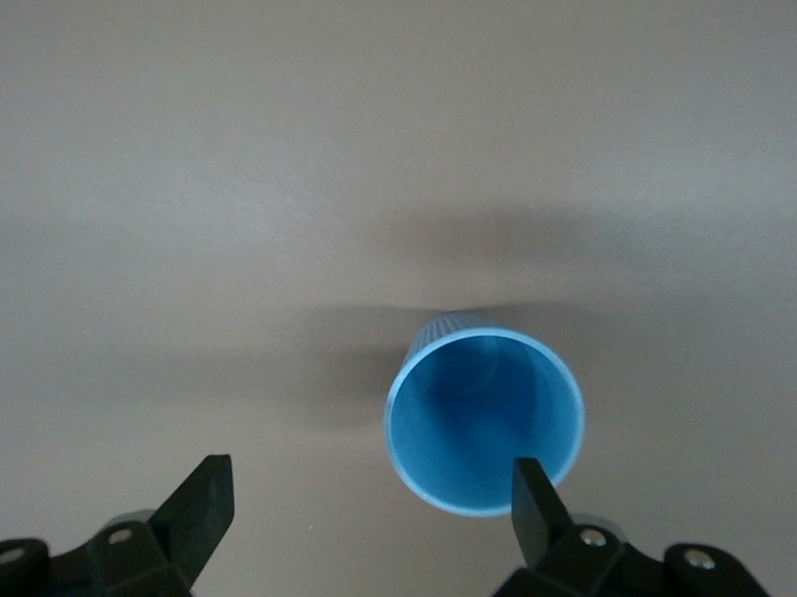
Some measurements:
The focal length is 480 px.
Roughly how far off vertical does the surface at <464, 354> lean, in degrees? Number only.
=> 89
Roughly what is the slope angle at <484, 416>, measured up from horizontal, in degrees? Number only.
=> 83
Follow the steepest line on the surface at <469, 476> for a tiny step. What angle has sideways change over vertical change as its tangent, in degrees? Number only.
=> 3
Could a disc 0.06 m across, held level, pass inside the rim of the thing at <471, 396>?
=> yes
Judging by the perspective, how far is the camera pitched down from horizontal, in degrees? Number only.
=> 80
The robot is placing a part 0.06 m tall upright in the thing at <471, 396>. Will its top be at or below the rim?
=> yes
